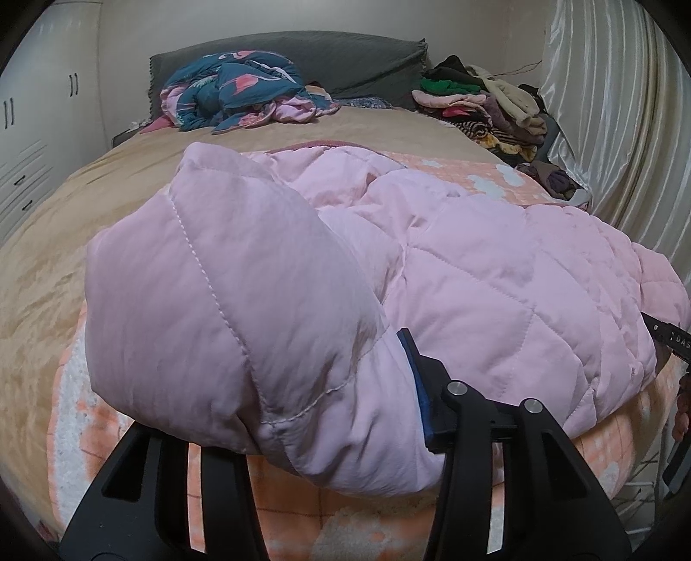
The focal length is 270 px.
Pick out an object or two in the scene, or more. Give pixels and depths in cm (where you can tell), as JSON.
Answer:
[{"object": "pink quilted coat", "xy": [496, 276], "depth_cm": 12.3}, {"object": "bed", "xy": [64, 241]}, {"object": "blue patterned garment", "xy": [237, 95], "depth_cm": 85.8}]

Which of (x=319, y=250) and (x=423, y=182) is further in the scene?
(x=423, y=182)

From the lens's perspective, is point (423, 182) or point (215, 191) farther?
point (423, 182)

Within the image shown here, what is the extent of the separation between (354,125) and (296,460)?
109.9 cm

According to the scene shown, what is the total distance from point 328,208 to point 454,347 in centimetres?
12.2

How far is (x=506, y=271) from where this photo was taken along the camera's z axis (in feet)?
0.408

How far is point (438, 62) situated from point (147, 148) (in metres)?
2.126

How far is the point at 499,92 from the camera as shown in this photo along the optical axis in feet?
4.114

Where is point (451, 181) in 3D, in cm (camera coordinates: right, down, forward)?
(24.5, -21.4, 54.8)

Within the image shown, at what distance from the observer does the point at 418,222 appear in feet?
0.509

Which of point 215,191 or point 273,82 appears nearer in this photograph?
point 215,191

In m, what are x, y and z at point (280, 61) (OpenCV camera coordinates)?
(-0.348, -1.147, 1.055)

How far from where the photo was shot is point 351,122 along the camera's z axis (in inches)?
39.50

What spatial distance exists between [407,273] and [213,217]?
94 millimetres

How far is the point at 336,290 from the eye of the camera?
81mm

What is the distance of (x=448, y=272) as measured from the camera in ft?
0.415

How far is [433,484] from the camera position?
0.070 meters

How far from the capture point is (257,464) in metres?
0.133
